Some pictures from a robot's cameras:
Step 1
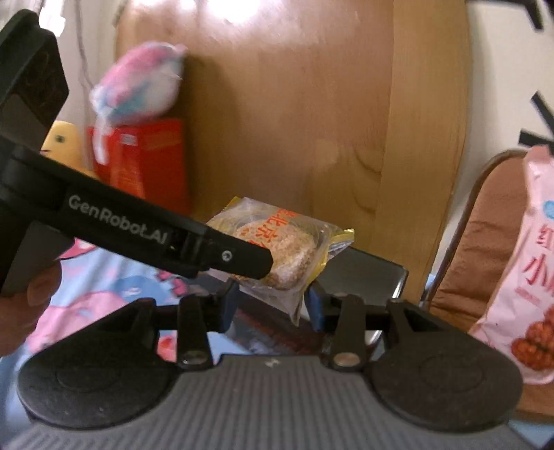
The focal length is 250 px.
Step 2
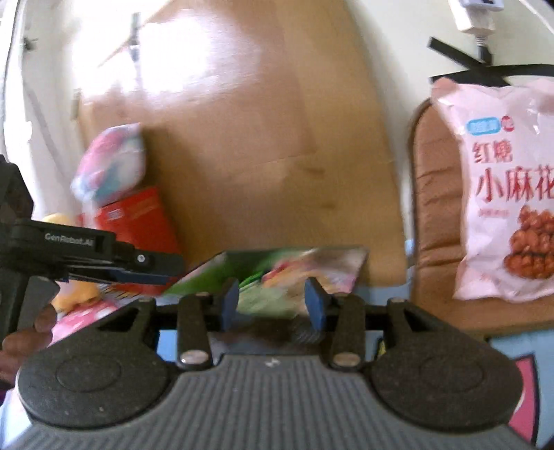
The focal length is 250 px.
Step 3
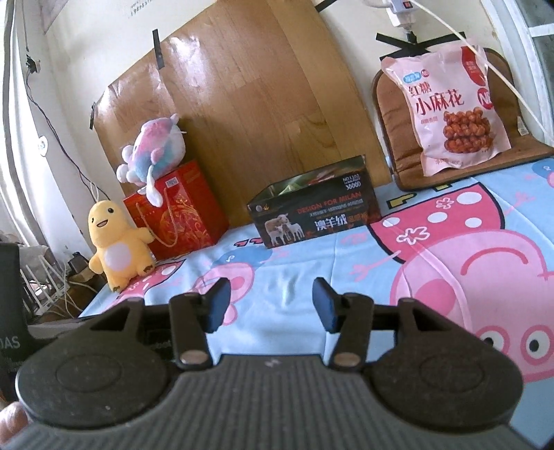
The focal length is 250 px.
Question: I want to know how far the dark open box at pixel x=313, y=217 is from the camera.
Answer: Estimated at 0.386 metres.

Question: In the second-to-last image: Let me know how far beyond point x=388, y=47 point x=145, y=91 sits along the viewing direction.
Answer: Around 0.190 metres, I think.

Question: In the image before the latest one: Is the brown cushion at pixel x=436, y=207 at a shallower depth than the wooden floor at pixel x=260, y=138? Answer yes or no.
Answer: yes

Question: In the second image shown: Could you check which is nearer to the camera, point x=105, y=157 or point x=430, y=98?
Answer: Point x=430, y=98 sits closer.

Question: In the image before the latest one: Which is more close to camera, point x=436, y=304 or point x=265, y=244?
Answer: It's point x=436, y=304.

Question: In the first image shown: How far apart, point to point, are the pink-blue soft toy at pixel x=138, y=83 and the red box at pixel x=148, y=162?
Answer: approx 0.129 metres

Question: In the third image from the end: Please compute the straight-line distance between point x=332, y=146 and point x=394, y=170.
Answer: Around 0.081 metres, point to point.

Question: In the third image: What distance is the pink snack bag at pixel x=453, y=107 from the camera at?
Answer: I'd estimate 0.326 metres.

